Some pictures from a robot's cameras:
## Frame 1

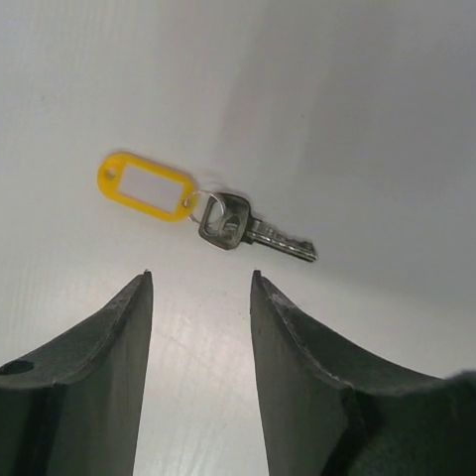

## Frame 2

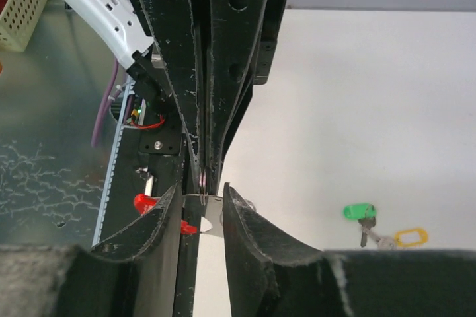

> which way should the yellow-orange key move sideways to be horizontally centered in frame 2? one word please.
left
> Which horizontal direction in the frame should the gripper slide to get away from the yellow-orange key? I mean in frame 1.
right
